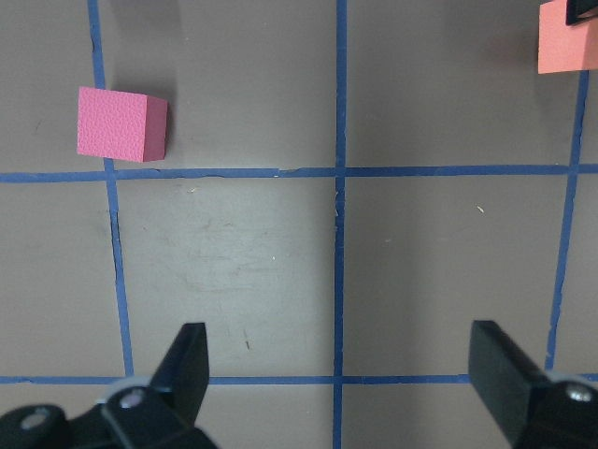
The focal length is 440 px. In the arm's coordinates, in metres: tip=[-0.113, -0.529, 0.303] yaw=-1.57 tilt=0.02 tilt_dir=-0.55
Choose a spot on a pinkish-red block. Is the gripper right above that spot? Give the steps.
Pinkish-red block: at (121, 125)
Going straight down, the gripper lands at: (321, 204)
Error right in the picture: about -0.176 m
Error up in the picture: about 0.082 m
Picture right, in the arm's axes = (cos(yaw), sin(yaw)) = (cos(-1.57), sin(-1.57)) = (0.001, -1.000)
Picture up, in the arm's axes = (-sin(yaw), cos(yaw)) = (1.000, 0.001)
Move = error right * picture right + error up * picture up = -0.176 * (0.001, -1.000) + 0.082 * (1.000, 0.001) = (0.082, 0.176) m
Goal = tip + move = (-0.113, -0.529) + (0.082, 0.176) = (-0.031, -0.353) m
Distance to move = sqrt(0.082^2 + 0.176^2) = 0.194 m
Lined up (within 0.02 m)? 0.194 >= 0.02, so no
